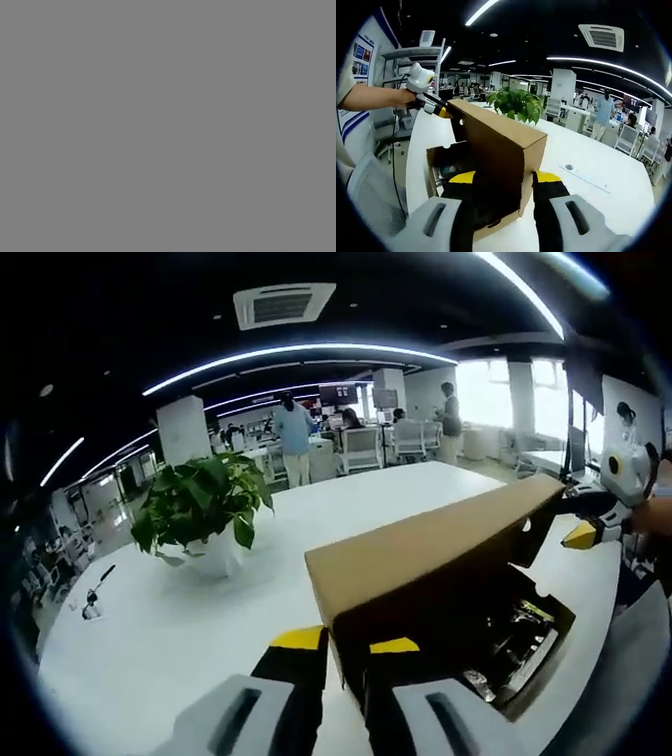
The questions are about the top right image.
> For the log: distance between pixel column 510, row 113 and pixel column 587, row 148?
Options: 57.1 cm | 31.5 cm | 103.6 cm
57.1 cm
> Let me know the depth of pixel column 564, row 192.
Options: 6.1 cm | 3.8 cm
6.1 cm
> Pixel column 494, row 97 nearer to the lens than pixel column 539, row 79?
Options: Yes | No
Yes
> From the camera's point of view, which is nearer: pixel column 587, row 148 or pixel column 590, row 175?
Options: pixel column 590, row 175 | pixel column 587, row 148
pixel column 590, row 175
